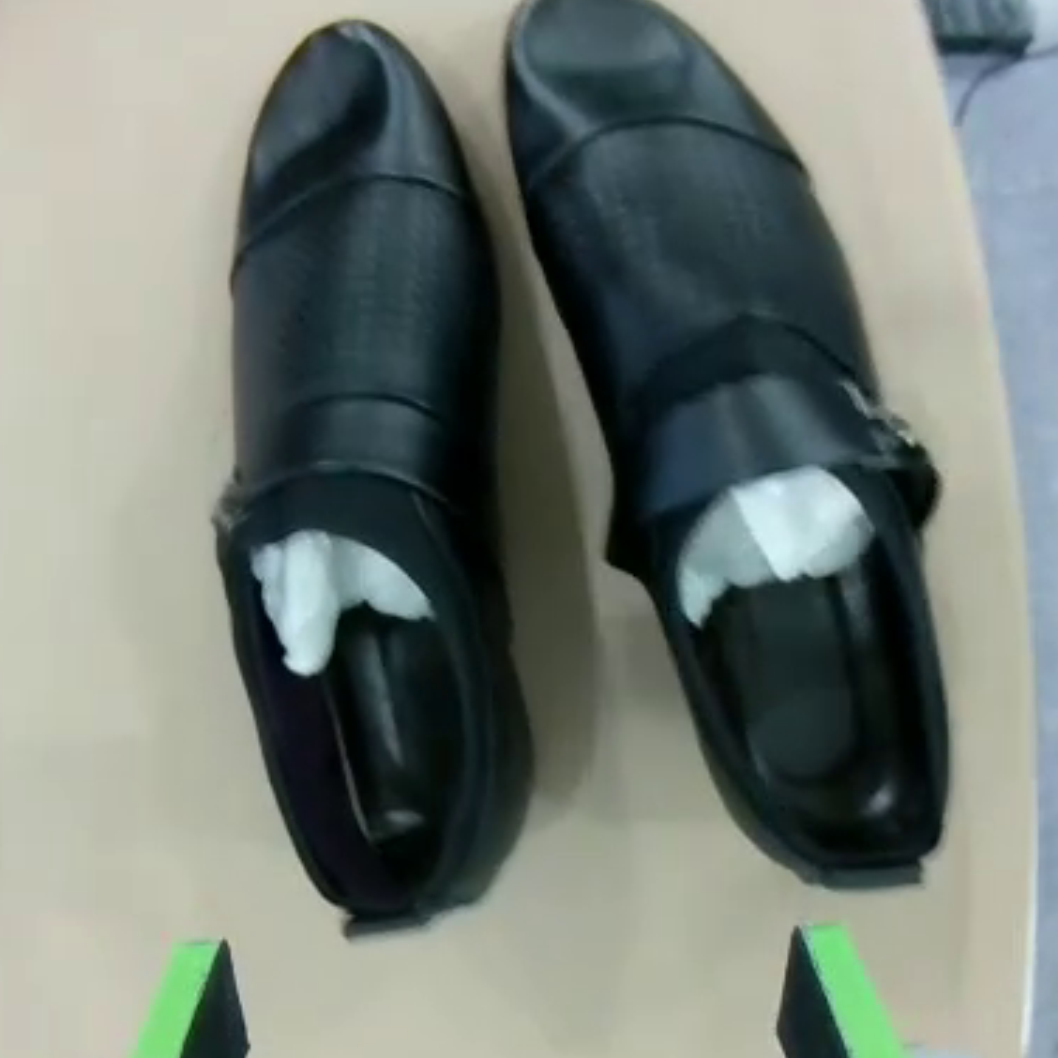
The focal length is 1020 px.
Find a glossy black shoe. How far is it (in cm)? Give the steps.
Pixel: (395, 749)
Edge pixels: (232, 484), (490, 466)
Size in pixels = sqrt((490 - 232)**2 + (484 - 466)**2) = 259 px
Physical size ~ 6.8 cm
Depth = focal length * physical size / size in pixels = 1020 * 6.8 / 259 = 26.8 cm
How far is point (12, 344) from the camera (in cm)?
34.7
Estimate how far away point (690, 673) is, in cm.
24.6
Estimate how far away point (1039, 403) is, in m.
1.11
